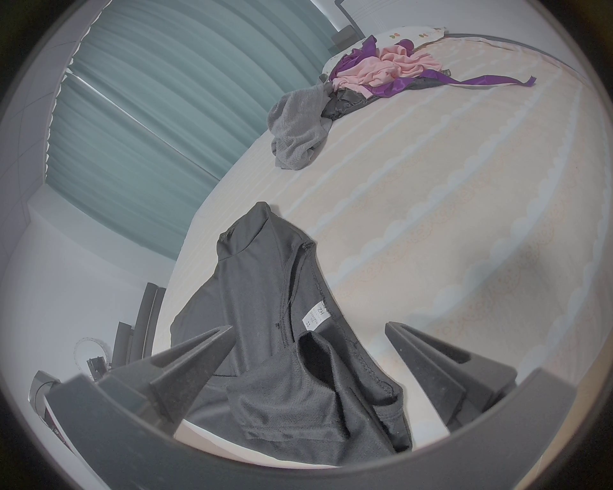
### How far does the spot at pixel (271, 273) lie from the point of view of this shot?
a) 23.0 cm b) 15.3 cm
a

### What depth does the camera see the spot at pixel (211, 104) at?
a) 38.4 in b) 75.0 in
a

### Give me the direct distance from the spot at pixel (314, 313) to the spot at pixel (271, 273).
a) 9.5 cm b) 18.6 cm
a

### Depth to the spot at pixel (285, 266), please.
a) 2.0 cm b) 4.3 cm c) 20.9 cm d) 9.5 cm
c

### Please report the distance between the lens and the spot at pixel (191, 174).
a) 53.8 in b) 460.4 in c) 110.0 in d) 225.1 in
a

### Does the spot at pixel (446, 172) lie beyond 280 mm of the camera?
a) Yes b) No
b

